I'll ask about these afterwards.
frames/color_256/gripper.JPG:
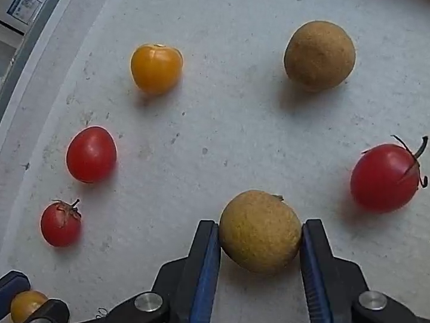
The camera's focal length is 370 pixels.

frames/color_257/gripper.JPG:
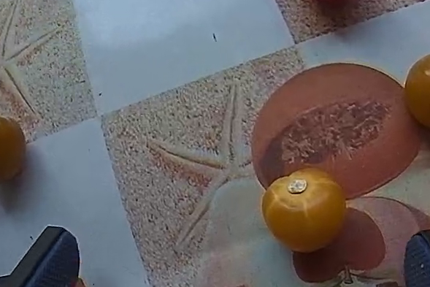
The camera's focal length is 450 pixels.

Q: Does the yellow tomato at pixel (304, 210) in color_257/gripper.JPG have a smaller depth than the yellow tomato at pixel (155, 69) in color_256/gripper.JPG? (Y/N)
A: Y
